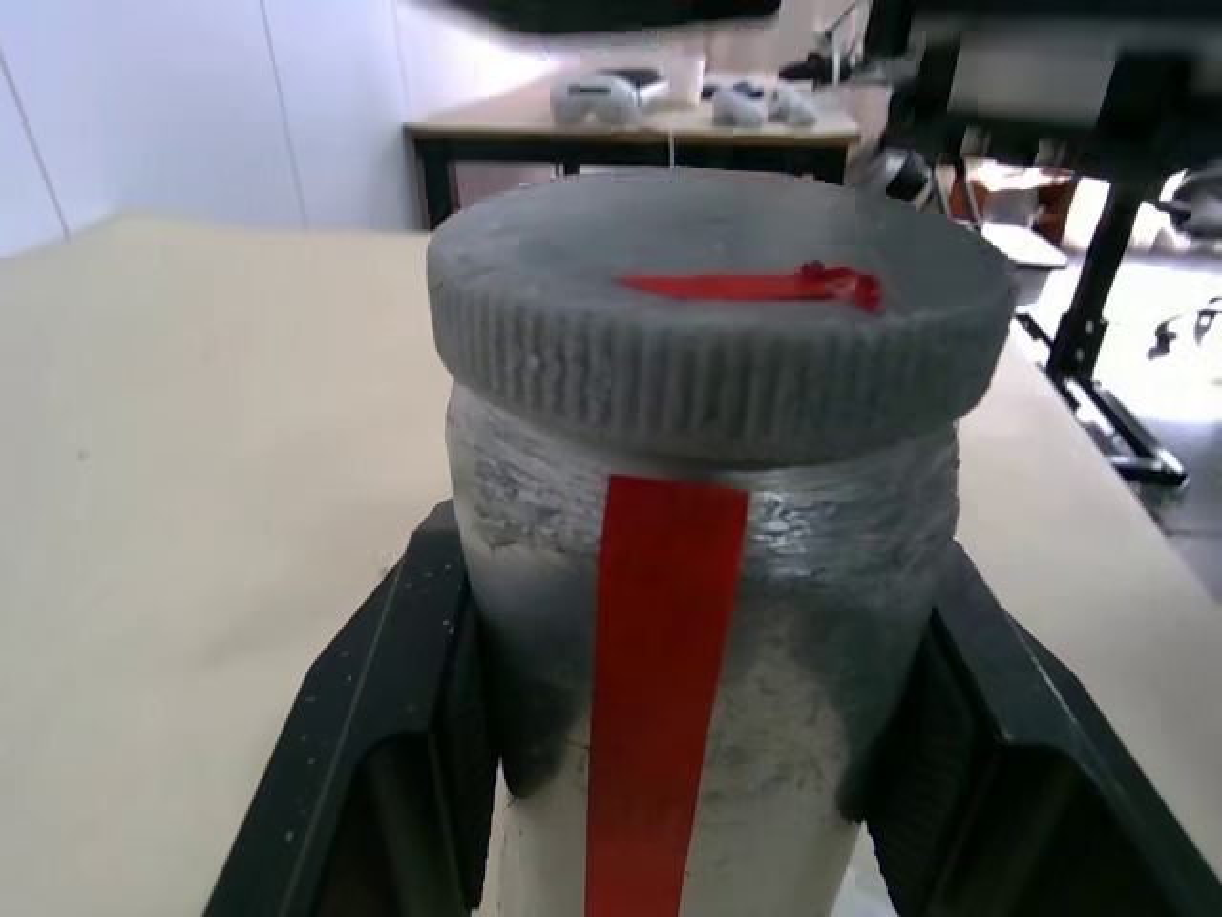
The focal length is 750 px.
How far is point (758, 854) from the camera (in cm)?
6.8
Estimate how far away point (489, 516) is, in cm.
6.0
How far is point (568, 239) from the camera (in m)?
0.062
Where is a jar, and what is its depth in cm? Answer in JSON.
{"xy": [686, 652], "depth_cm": 5.7}
